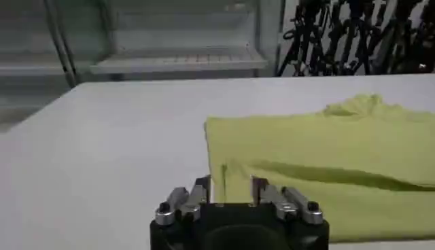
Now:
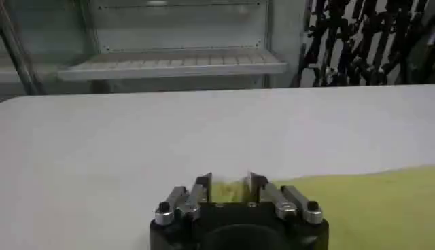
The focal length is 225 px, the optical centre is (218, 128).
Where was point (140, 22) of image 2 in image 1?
[151, 25]
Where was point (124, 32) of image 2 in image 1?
[137, 34]
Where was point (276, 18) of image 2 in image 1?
[261, 24]
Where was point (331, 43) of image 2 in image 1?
[306, 44]
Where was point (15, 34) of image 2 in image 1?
[63, 38]
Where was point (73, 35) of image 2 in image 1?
[97, 37]
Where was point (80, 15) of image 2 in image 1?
[102, 20]
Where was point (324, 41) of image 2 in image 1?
[301, 42]
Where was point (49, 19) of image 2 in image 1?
[82, 25]
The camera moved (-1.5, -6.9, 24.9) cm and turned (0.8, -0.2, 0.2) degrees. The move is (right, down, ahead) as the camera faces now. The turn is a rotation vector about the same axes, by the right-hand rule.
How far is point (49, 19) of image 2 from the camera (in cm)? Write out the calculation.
In image 1: (82, 25)
Lens distortion: small
With the camera's turn undone = (82, 25) rotated by (-0.8, 0.2, -0.2) degrees = (84, 29)
Shift in x = 84 - 49 = 35 px
Pixels from centre = 84 - 218 = -134 px
Depth = (focal length * move right - pixels from centre * move ahead) / shift = (225 * (-1.5) - (-134) * 24.9) / 35 = (-337.5 - (-3336.6)) / 35 = 2999.1 / 35 = 85.7 cm
